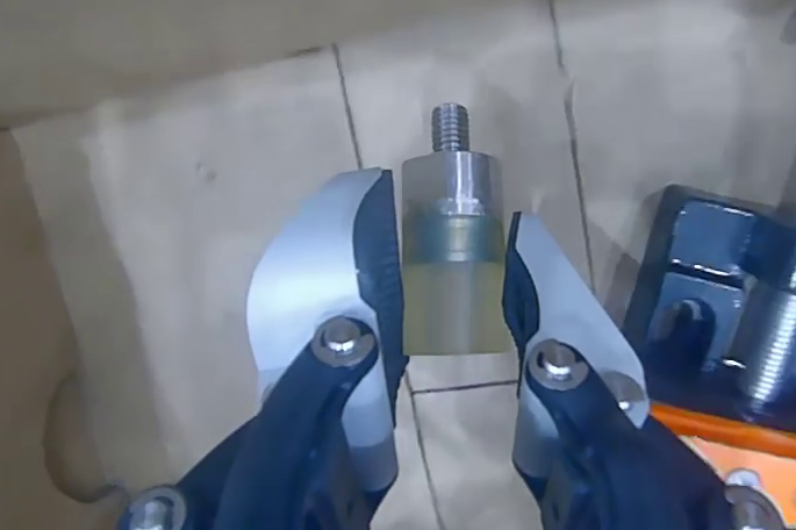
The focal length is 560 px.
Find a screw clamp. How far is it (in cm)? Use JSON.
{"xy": [772, 317], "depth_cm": 13.1}
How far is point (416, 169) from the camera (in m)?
0.13
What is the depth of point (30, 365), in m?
0.17
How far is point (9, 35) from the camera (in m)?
0.09
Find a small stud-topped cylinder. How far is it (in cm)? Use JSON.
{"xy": [452, 250], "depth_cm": 12.0}
